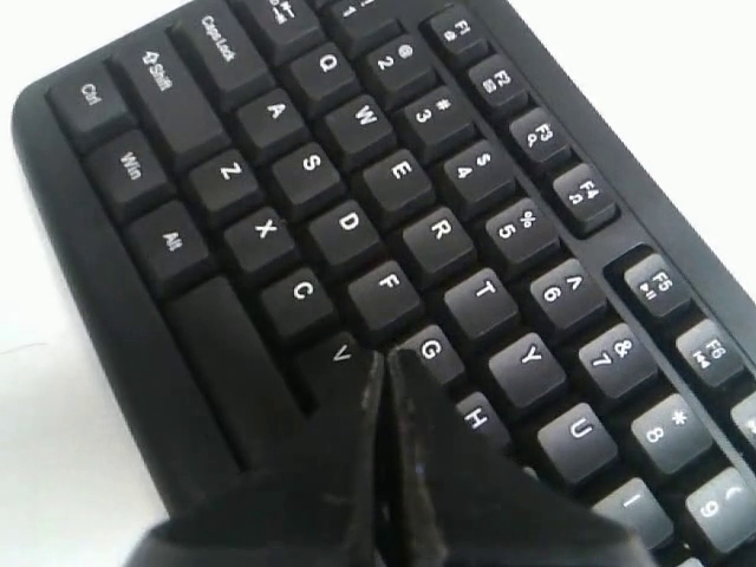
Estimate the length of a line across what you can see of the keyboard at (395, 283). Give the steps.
Physical size ~ 17.0 cm
Edge pixels: (69, 283), (736, 283)
Apparent size = 736 - 69 = 667 px
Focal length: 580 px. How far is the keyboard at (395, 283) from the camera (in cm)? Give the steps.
Depth = focal length * physical size / apparent size = 580 * 17.0 / 667 = 14.8 cm
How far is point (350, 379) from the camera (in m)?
0.100
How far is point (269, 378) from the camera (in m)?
0.139
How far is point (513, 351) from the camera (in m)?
0.139
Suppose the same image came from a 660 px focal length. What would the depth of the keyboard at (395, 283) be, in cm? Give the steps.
Depth = focal length * physical size / apparent size = 660 * 17.0 / 667 = 16.8 cm
